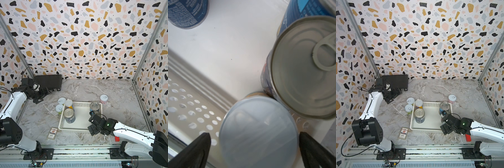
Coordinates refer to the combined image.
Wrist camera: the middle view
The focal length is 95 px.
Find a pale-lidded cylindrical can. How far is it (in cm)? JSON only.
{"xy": [258, 125], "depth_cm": 8.7}
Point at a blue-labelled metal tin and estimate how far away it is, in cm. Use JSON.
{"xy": [316, 68], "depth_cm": 7.3}
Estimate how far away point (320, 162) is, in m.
0.069
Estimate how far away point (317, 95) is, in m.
0.073
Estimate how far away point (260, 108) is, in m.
0.089
